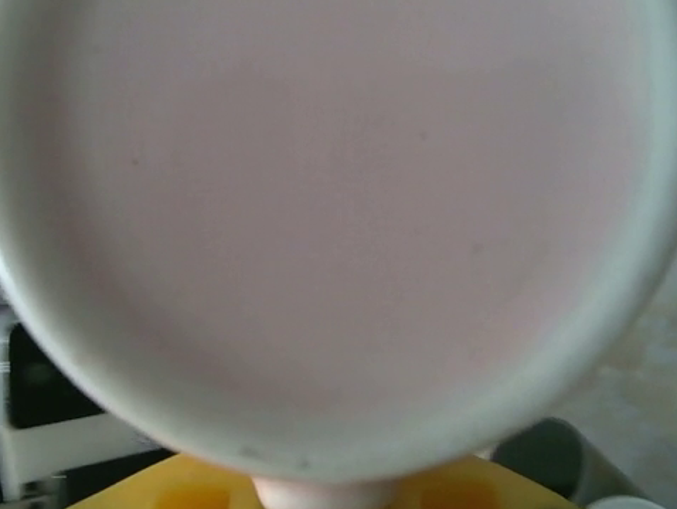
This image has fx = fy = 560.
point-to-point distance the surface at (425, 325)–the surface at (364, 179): 1.5 centimeters
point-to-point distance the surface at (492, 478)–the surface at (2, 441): 19.8 centimeters
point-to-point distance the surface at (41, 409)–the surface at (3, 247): 18.2 centimeters
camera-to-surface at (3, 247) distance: 5.2 centimeters
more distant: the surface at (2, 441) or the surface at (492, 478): The surface at (2, 441)
